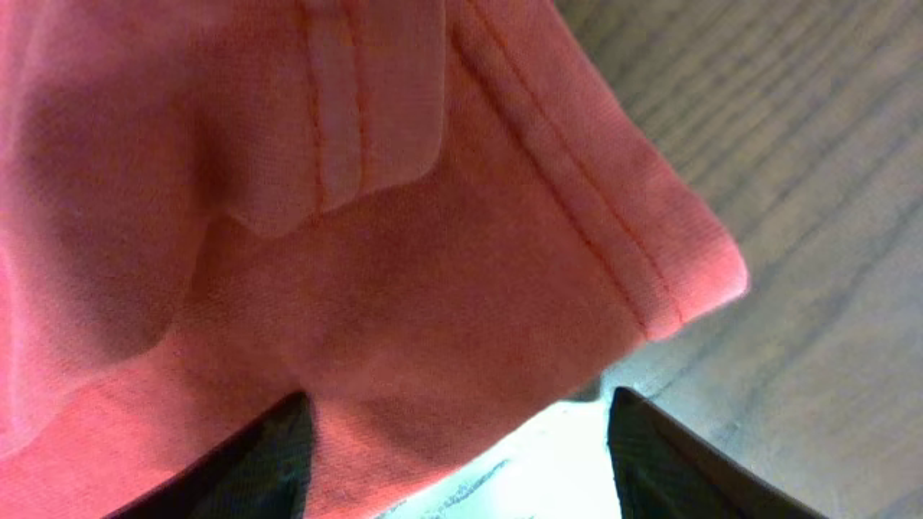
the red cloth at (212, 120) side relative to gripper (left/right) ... Left
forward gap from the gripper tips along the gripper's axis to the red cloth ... 0.010 meters
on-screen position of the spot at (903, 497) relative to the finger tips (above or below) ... Below
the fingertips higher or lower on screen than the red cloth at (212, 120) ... Lower
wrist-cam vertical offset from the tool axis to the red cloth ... Up by 0.059 meters
